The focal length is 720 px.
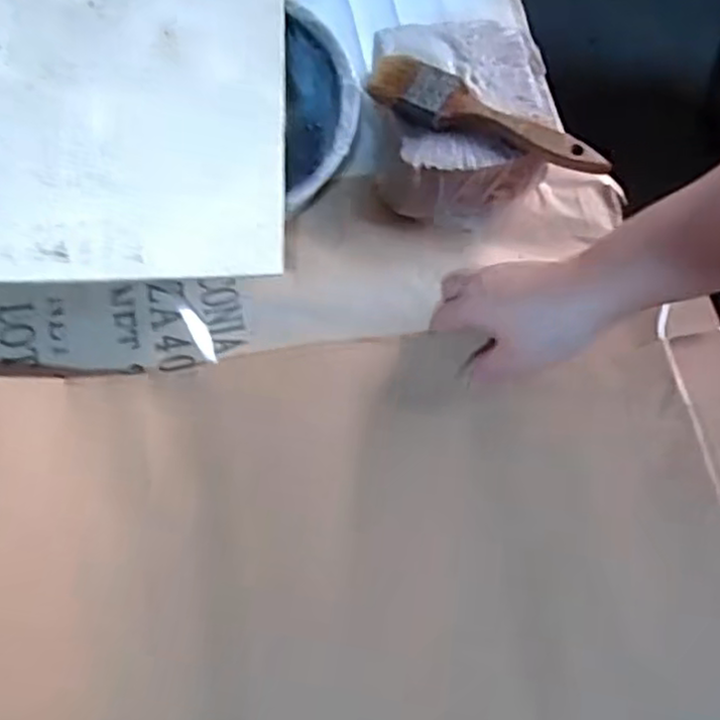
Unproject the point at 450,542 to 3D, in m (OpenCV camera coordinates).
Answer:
(0.055, 0.112, 0.452)

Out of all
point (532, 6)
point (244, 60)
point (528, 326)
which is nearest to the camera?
point (528, 326)

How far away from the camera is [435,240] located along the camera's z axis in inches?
22.03

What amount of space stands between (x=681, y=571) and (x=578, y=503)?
0.06 metres

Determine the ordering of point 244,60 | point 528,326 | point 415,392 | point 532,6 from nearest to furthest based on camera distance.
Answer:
point 528,326, point 415,392, point 244,60, point 532,6

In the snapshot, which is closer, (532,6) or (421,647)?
(421,647)

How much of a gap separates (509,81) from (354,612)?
39.9 centimetres

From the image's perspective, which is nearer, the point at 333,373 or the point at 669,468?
the point at 669,468

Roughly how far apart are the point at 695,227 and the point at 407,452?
210 millimetres

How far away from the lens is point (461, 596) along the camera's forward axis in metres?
0.44

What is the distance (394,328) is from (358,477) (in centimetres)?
12.4

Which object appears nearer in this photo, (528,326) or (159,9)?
(528,326)

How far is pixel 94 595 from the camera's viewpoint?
412 mm

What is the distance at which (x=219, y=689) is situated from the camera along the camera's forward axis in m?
0.41

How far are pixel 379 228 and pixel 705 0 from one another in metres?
1.31

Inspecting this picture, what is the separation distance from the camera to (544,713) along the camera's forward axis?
41.0 centimetres

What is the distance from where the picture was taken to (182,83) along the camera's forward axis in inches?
20.43

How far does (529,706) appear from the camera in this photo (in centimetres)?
41.3

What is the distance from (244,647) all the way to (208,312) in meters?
0.23

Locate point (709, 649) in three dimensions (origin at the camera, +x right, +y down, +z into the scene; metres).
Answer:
(0.186, 0.155, 0.400)

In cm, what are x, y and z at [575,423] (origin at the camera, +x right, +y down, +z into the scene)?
(13.3, 3.9, 45.8)

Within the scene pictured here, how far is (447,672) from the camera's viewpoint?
0.42 meters

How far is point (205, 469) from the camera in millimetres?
462
